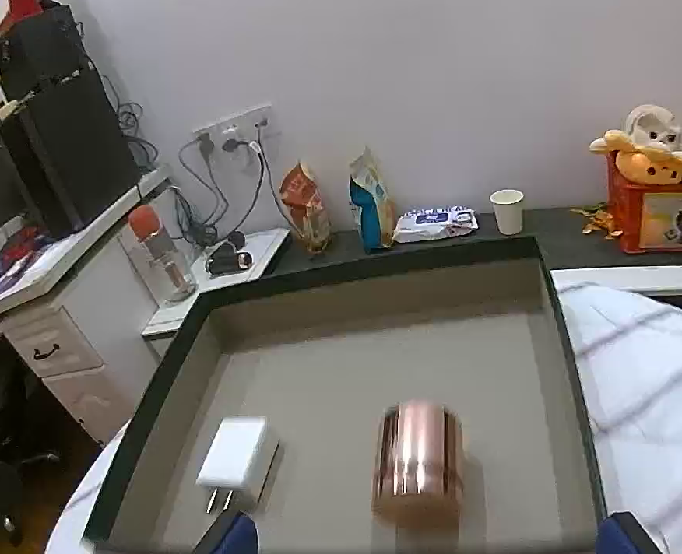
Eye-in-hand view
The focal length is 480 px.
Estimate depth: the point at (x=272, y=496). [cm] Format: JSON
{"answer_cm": 27.0}
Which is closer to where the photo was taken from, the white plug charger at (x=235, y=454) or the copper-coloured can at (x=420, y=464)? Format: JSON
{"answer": "copper-coloured can"}
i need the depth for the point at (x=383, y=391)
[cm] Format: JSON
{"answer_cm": 31.5}
